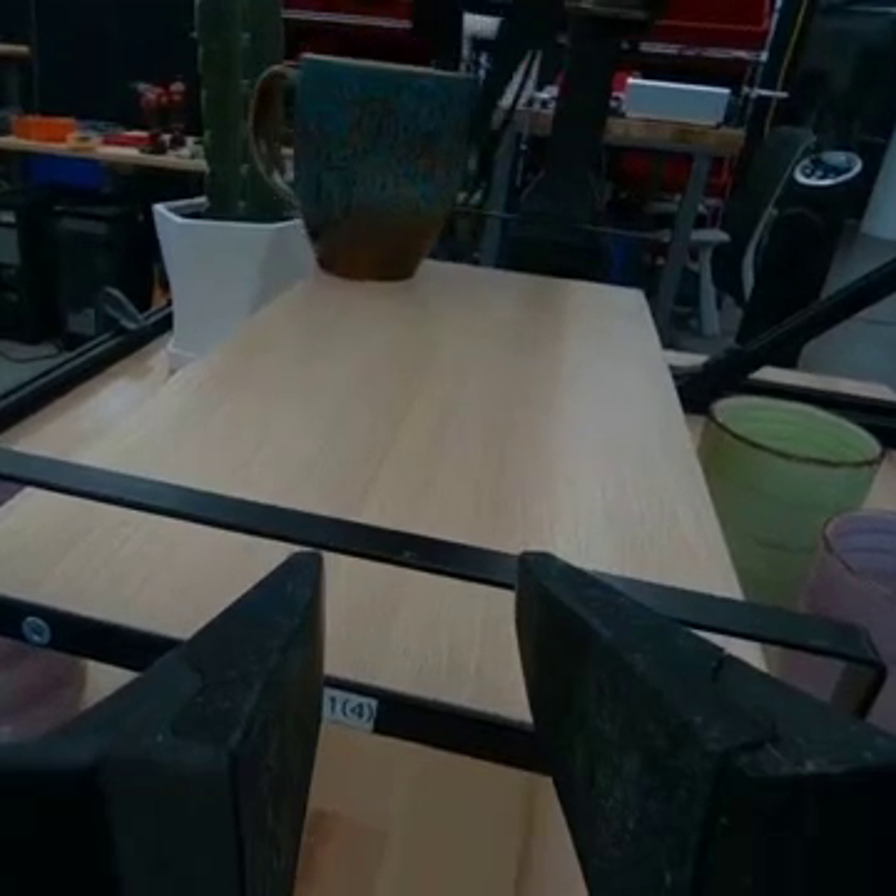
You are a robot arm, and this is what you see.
Prompt: With only the camera's flash lighting them and equally reflective surfaces, which should I tell someone will look dimmer, the lavender mug at pixel [18, 683] or the green mug at pixel [792, 461]?
Response: The green mug

Prompt: If this photo were converted to a disparity image with closer points shown lighter, which would be darker, the lavender mug at pixel [18, 683] or the green mug at pixel [792, 461]?
Response: The green mug

Prompt: A person stands in front of the camera, facing it. Which of their hands, right or left, is nearer to the green mug at pixel [792, 461]?
Response: Left

Prompt: After mirroring the image horizontally, which of the two has the larger x coordinate, the lavender mug at pixel [18, 683] or the green mug at pixel [792, 461]?
Response: The lavender mug

Prompt: Turning the camera which way, left or right, would fail to move the lavender mug at pixel [18, 683] toward the centre of the frame?
Response: Right

